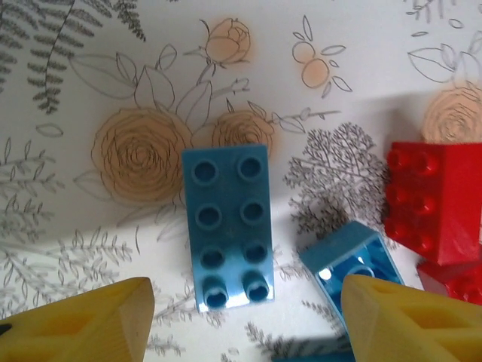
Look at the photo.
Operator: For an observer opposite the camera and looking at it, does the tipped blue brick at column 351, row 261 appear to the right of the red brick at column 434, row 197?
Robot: yes
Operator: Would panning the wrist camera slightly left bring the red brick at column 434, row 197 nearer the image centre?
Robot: no
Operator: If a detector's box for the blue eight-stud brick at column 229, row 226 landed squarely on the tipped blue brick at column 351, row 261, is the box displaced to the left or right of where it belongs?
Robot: right
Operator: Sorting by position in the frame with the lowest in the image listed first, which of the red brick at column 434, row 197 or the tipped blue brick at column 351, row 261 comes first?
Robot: the tipped blue brick
